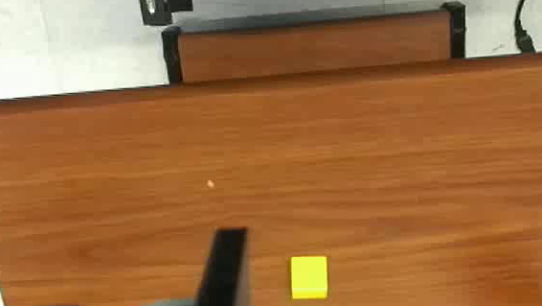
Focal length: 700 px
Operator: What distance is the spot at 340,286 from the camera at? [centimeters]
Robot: 61.1 cm.
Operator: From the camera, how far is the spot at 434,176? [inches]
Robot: 22.6 in.
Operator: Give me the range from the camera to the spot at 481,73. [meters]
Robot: 0.543 m.
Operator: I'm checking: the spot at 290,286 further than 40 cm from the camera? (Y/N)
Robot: Y.
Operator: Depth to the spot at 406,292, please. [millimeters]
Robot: 610 mm.
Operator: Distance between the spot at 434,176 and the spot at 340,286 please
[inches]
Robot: 5.1 in.
